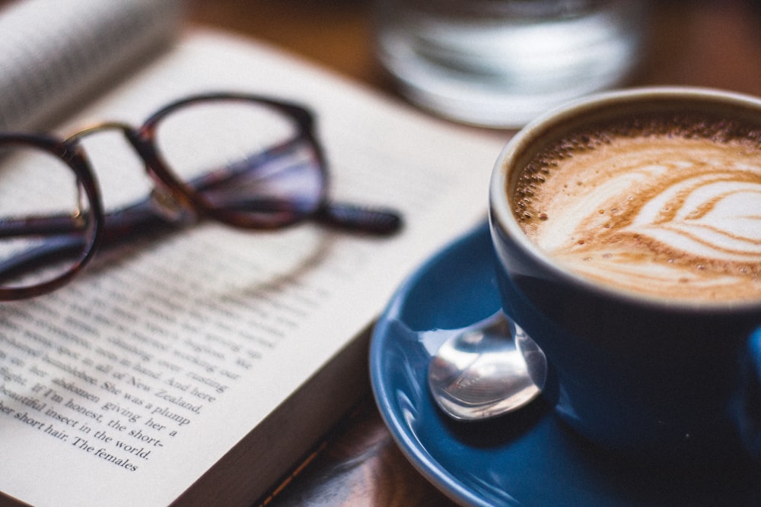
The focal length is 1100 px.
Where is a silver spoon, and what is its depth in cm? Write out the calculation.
Location: (487, 370)
Endpoints: (431, 390), (540, 350)
Size in the image = sqrt((540 - 431)**2 + (390 - 350)**2) = 116 px
Physical size ~ 2.8 cm
Distance from the camera = focal length * physical size / size in the image = 1100 * 2.8 / 116 = 26.6 cm
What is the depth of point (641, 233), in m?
0.246
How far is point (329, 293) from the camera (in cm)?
30.2
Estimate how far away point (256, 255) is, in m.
0.320
